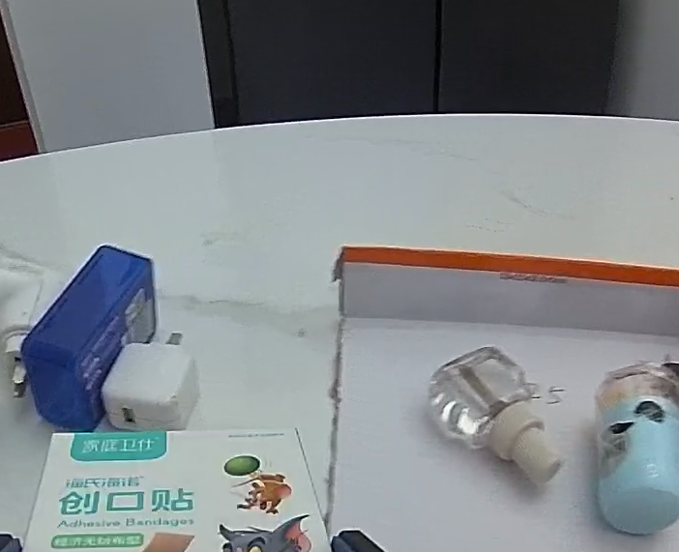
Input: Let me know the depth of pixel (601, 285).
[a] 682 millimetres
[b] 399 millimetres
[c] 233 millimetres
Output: b
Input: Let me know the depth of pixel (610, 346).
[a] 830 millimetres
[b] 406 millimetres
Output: b
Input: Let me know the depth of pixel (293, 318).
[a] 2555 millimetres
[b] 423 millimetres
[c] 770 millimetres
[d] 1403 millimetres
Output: b
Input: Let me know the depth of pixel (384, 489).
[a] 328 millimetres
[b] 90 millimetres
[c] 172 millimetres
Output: a
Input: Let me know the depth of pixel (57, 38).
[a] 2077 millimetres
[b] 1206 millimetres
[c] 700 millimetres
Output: b
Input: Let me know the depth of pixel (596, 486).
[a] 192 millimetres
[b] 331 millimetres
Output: b
